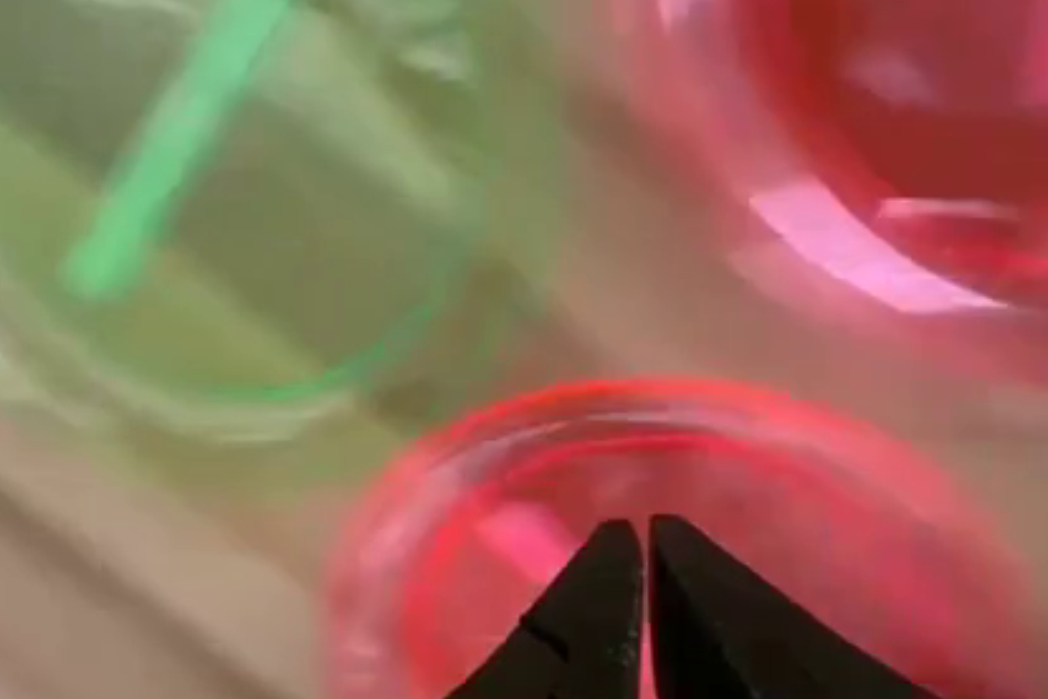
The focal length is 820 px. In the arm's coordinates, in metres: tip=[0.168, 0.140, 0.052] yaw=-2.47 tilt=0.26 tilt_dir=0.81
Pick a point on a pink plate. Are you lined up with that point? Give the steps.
Pink plate: pixel (699, 502)
Where the gripper would land: (699, 385)
Offset right in the image ≈ 0.002 m
Offset up in the image ≈ -0.027 m
Image right, in the arm's axes = (cos(yaw), sin(yaw)) = (cos(-2.47), sin(-2.47)) = (-0.783, -0.622)
Image up, in the arm's axes = (-sin(yaw), cos(yaw)) = (0.622, -0.783)
Move = offset right × image right + offset up × image up = 0.002 × (-0.783, -0.622) + (-0.027) × (0.622, -0.783) = (-0.018, 0.020) m
Goal = tip + move = (0.168, 0.140) + (-0.018, 0.020) = (0.150, 0.160) m
Length of the move = √((-0.018)² + 0.020²) = 0.027 m
Lined up (within 0.02 m)? 0.027 ≥ 0.02, so no
